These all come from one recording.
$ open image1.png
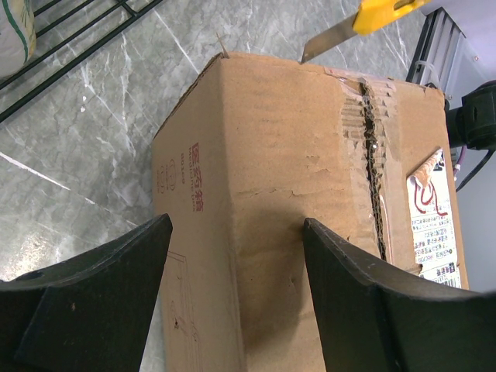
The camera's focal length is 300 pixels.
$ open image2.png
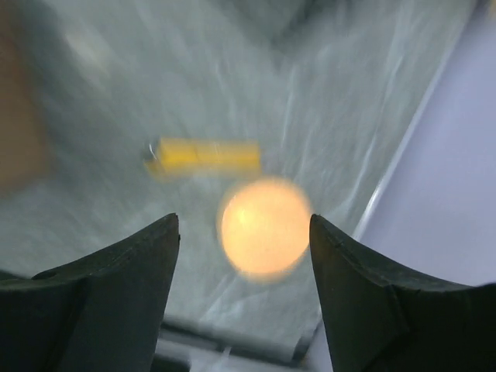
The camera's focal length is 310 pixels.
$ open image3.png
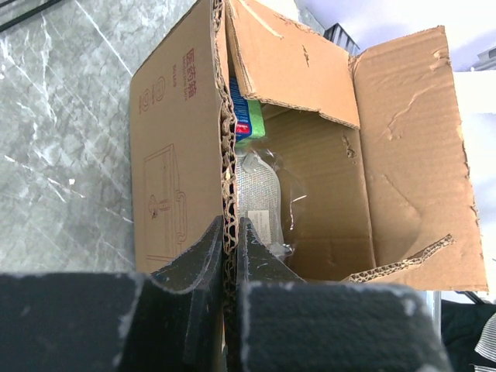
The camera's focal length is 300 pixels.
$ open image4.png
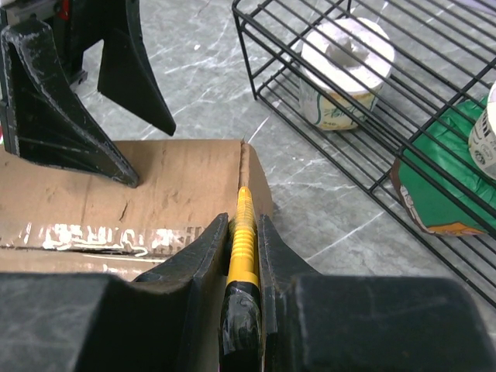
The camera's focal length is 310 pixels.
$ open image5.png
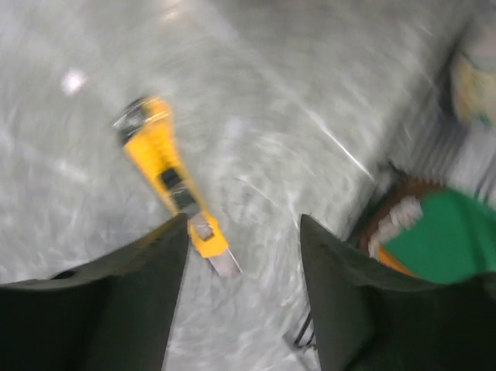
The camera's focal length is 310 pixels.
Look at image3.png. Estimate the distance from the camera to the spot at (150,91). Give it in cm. 26.1
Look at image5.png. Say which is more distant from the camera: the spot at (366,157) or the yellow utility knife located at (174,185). spot at (366,157)
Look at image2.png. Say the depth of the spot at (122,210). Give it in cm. 33.2
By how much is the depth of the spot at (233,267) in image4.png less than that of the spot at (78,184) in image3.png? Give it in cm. 22.4
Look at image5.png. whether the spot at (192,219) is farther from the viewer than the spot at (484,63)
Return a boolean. false
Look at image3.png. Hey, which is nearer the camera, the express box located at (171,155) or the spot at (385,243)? express box located at (171,155)
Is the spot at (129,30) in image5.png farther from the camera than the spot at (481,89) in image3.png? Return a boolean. false
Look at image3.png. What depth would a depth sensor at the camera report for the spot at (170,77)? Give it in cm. 22.6
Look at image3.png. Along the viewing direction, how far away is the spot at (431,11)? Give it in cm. 65.5
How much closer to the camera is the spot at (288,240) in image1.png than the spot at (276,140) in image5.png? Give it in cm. 9.6
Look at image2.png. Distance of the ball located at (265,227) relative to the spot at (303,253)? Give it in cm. 6.9
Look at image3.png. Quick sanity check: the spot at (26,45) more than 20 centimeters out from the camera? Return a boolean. true
